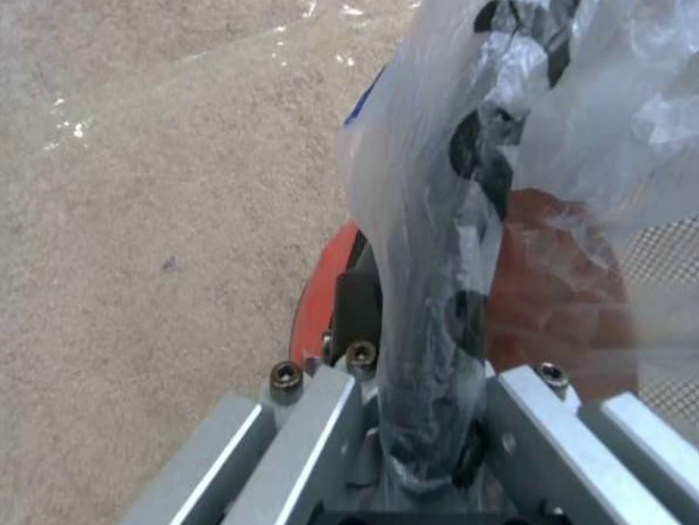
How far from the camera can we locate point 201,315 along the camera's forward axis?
36.4cm

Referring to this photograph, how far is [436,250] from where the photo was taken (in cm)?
8.2

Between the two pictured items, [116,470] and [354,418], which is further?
[116,470]

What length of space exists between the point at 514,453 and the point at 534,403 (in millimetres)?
11

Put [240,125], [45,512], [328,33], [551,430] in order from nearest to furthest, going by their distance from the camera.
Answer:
[551,430] → [45,512] → [240,125] → [328,33]

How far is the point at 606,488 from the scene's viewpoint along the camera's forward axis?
0.205ft

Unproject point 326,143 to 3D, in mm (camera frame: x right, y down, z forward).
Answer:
(-26, -102, 429)

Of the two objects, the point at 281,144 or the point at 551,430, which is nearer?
the point at 551,430

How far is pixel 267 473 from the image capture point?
2.74 inches

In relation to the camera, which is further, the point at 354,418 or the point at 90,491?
the point at 90,491

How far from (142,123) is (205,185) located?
0.08 m

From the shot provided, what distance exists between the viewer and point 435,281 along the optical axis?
0.272ft

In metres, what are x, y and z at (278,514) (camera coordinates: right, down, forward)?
(-0.012, 0.031, 0.063)

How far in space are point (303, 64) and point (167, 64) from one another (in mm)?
143

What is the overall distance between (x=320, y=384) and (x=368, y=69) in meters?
0.42

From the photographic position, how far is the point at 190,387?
13.88 inches

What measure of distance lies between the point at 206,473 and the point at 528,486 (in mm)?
67

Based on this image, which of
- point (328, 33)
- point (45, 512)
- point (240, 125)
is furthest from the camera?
point (328, 33)

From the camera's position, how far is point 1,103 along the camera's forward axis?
34.8 centimetres

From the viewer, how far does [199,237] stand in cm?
37.4

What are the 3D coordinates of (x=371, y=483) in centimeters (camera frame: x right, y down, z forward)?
(0.6, 4.3, 9.8)

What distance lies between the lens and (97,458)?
0.33 metres

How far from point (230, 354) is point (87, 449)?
131 millimetres
